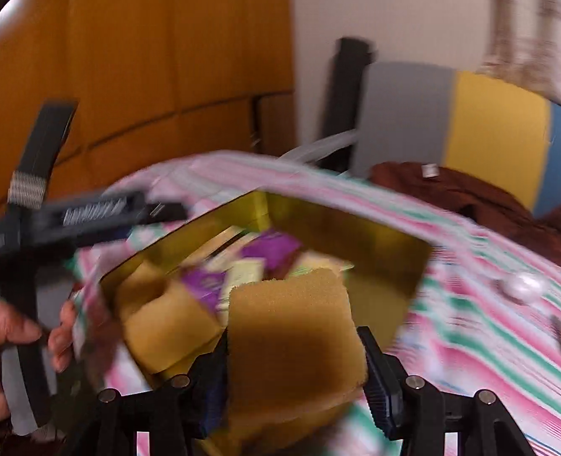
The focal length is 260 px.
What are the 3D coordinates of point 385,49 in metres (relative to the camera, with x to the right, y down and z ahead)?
(0.469, -0.871, 0.932)

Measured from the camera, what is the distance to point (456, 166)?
0.752 metres

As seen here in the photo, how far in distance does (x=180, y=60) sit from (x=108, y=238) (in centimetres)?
90.8

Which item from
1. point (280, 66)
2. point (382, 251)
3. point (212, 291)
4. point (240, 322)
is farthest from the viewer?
point (280, 66)

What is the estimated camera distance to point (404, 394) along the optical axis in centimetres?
6.3

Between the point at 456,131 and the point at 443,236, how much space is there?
66.2 cm

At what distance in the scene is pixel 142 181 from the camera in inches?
27.09

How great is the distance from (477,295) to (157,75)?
1078mm

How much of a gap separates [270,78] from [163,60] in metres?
0.603

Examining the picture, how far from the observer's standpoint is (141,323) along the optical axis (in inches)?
7.28

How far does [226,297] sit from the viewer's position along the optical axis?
0.739 ft

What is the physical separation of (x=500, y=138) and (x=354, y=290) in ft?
2.790

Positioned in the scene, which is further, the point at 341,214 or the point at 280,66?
the point at 280,66

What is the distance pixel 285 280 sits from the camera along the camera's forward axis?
0.119 metres

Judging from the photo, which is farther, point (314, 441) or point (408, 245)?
point (408, 245)

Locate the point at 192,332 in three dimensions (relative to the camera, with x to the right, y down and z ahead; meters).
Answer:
(-0.076, 0.086, 0.197)

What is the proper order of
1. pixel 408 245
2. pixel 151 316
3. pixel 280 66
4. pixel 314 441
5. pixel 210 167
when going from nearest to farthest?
pixel 314 441 → pixel 151 316 → pixel 408 245 → pixel 210 167 → pixel 280 66

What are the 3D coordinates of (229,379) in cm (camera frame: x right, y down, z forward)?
(-2.0, 5.6, 8.4)

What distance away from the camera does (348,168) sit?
1124mm

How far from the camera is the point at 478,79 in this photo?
2.004 ft

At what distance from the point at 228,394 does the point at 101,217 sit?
11.4 centimetres

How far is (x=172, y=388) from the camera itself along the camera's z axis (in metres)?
0.067

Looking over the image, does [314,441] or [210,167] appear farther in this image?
[210,167]
